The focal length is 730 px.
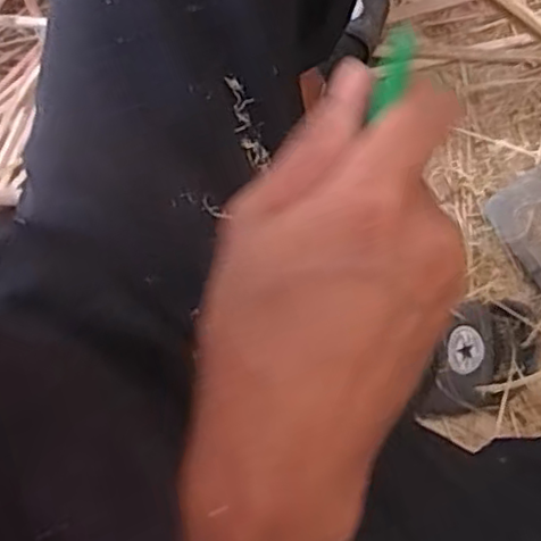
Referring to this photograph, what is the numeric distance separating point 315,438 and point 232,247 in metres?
0.06

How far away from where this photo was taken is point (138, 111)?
422 millimetres

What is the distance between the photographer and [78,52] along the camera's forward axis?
1.368 feet

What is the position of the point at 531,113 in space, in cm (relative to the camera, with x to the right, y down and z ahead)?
(29.0, -17.4, 77.2)

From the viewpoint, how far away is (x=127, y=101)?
0.42 m

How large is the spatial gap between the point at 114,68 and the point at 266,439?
27.1 centimetres

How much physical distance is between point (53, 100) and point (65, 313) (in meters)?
0.12

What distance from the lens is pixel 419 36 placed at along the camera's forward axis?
0.81 metres

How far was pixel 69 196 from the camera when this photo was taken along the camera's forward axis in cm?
44.5

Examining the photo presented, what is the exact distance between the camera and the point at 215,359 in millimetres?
216

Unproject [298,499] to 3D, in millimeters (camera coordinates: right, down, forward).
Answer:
(9, 62, 218)

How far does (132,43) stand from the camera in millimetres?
407

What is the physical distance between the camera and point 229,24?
402 mm

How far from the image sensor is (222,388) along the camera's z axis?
0.22 m

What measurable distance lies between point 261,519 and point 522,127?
66.9 centimetres

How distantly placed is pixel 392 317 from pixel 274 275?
0.116 feet

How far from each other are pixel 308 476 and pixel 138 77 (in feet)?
0.89

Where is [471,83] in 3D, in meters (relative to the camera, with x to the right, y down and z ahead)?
(0.222, -0.207, 0.774)
